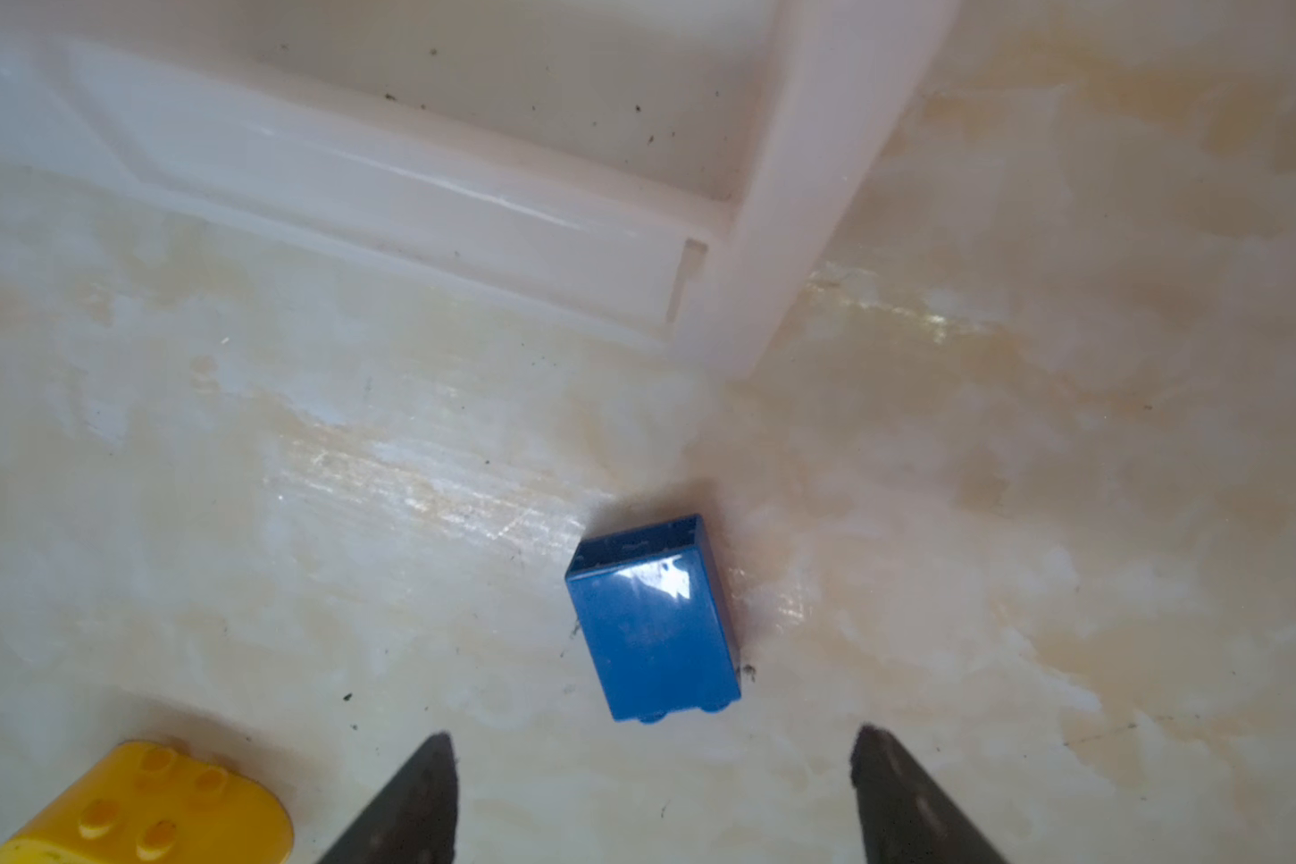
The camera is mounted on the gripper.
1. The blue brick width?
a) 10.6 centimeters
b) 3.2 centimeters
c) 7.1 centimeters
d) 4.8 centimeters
b) 3.2 centimeters
